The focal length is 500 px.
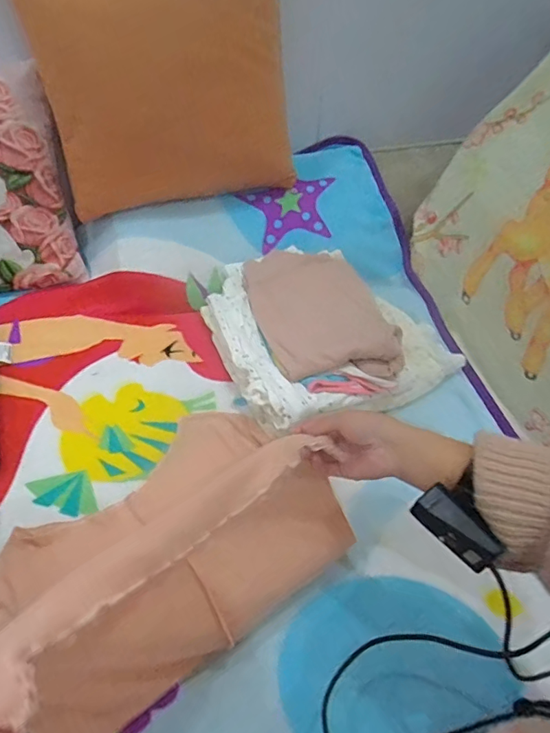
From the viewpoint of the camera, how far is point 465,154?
0.80 meters

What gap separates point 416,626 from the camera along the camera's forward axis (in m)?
0.58

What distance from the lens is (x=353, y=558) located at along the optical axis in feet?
2.06

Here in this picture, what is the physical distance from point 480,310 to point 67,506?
2.214 ft

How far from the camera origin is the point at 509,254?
0.73 meters

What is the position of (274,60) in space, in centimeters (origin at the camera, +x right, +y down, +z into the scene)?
(-0.1, -46.4, 73.8)

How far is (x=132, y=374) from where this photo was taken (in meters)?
0.79

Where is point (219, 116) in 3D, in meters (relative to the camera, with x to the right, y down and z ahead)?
(-0.087, -0.392, 0.764)

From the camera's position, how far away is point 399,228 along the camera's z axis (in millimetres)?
935

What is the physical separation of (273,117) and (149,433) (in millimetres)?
546

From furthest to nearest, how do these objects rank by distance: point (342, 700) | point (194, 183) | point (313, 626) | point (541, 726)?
point (194, 183)
point (313, 626)
point (342, 700)
point (541, 726)

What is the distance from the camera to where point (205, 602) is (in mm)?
492

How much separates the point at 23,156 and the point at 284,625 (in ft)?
2.56

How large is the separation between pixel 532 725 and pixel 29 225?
36.30 inches

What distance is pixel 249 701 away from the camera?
52.7 cm

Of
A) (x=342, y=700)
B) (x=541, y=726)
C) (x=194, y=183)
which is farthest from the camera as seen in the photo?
(x=194, y=183)

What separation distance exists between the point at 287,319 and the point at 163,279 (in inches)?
9.70

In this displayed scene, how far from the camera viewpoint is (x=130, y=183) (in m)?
0.83

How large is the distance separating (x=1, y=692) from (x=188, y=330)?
58.7cm

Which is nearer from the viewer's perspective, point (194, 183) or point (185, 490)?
point (185, 490)

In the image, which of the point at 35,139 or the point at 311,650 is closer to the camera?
the point at 311,650

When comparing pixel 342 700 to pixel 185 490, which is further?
pixel 185 490

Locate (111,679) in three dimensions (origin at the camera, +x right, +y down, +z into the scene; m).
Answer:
(-0.157, 0.298, 0.475)
